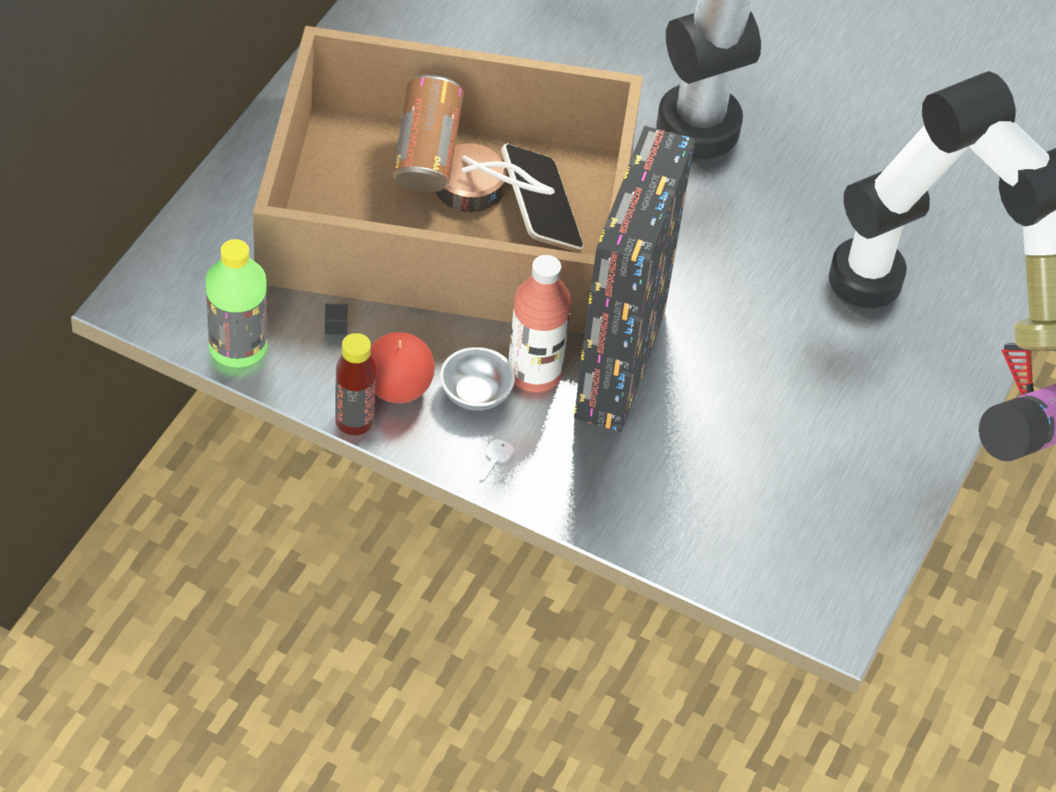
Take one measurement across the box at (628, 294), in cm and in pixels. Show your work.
True span: about 33.8 cm
Opposite edges: (605, 427), (657, 129)
Apparent span = sqrt((657 - 605)^2 + (427 - 129)^2) = 303 px
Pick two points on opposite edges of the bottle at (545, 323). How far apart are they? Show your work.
True span: about 6.0 cm
Opposite edges: (512, 320), (567, 326)
Apparent span = sqrt((567 - 512)^2 + (326 - 320)^2) = 55 px
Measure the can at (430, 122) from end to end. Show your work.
True span: about 13.3 cm
Opposite edges: (419, 190), (438, 76)
Apparent span = sqrt((438 - 419)^2 + (190 - 76)^2) = 116 px
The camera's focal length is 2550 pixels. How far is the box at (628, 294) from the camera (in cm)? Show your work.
Distance from the camera = focal length * true span / apparent span = 2550 * 33.8 / 303 = 284.5 cm
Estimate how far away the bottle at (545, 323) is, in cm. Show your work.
Distance from the camera = focal length * true span / apparent span = 2550 * 6.0 / 55 = 278.2 cm
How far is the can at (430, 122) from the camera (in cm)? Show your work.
Distance from the camera = focal length * true span / apparent span = 2550 * 13.3 / 116 = 292.4 cm
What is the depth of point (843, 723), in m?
3.482
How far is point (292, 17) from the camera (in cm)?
350.7
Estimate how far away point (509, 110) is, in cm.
303.5
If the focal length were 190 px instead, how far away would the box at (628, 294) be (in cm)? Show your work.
Distance from the camera = focal length * true span / apparent span = 190 * 33.8 / 303 = 21.2 cm
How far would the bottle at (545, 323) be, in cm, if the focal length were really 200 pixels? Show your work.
Distance from the camera = focal length * true span / apparent span = 200 * 6.0 / 55 = 21.8 cm
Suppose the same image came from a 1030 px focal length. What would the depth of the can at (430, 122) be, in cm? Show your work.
Distance from the camera = focal length * true span / apparent span = 1030 * 13.3 / 116 = 118.1 cm
